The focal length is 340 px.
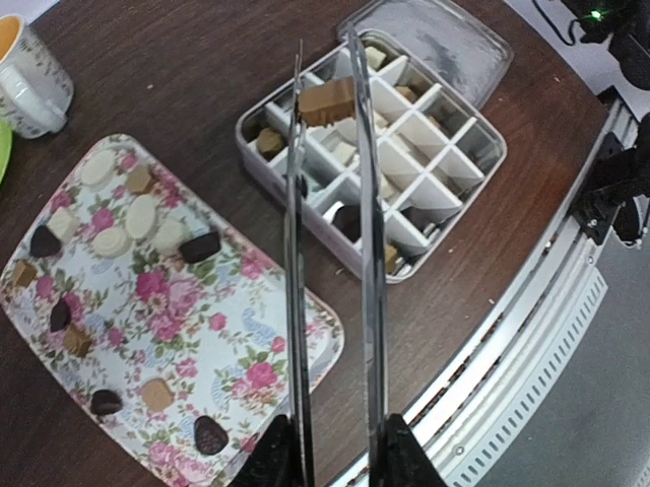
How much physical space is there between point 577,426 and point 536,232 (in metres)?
0.25

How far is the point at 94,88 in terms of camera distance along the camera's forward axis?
0.29m

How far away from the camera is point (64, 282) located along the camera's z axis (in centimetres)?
25.3

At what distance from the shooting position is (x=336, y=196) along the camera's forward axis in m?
0.27

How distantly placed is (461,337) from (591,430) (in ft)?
0.83

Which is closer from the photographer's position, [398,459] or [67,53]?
[398,459]

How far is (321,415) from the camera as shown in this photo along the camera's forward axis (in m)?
0.28

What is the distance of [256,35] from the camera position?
32.6 cm

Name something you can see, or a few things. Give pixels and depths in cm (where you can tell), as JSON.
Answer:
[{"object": "box", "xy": [410, 166], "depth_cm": 27.4}, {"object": "tray", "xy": [274, 335], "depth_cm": 27.6}, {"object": "tan chocolate", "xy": [327, 101]}]

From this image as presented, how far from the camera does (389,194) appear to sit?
0.29 meters

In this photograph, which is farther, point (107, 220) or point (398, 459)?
point (107, 220)

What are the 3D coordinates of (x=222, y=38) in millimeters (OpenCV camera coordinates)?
(-125, -242, 319)

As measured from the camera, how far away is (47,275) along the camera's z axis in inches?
9.86

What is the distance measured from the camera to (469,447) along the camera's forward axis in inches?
11.38

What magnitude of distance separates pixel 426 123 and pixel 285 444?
0.28 m

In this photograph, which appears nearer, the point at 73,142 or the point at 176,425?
the point at 176,425

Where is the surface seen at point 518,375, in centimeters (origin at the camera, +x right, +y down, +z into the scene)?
(19.4, 12.9, 30.9)

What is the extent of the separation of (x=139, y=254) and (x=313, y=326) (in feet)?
0.54
